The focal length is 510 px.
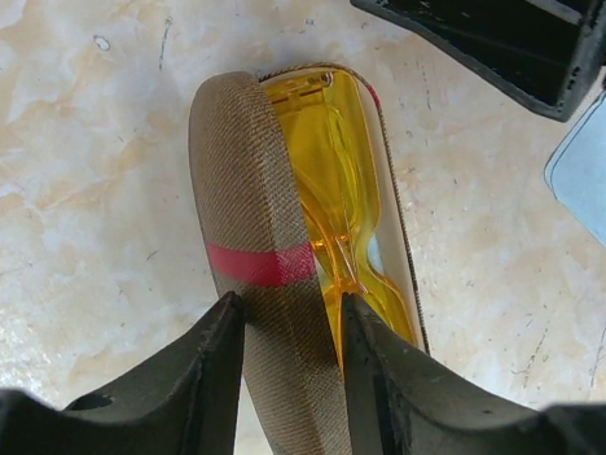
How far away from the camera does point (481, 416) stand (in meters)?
0.065

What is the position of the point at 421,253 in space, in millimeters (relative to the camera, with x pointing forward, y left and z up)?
(226, -53, -12)

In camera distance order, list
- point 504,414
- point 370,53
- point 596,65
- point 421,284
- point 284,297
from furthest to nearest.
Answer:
point 421,284 → point 370,53 → point 284,297 → point 596,65 → point 504,414

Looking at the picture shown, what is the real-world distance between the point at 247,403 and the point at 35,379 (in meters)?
0.088

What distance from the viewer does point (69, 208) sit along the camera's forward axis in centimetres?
18.9

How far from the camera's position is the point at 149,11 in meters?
0.184

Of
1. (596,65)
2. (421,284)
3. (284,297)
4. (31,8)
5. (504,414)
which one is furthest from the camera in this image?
(421,284)

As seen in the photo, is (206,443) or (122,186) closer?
(206,443)

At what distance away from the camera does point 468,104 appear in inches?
8.63

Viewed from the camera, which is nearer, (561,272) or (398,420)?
(398,420)

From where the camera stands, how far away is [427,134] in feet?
0.713

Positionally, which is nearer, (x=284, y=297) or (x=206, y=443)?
(x=206, y=443)

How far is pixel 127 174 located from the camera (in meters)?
0.192

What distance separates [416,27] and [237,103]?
60 mm

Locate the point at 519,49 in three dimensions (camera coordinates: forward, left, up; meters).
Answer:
(0.127, -0.054, 0.044)

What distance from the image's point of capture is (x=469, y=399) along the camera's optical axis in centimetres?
7.4

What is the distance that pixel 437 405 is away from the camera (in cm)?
7.2

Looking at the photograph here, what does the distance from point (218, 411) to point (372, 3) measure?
126mm

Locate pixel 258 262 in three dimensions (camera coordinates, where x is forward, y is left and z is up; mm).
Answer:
(136, 12, -9)

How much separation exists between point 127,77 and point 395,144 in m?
0.109

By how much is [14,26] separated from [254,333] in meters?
0.136

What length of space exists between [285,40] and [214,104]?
75mm

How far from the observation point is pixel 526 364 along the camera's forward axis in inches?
9.88
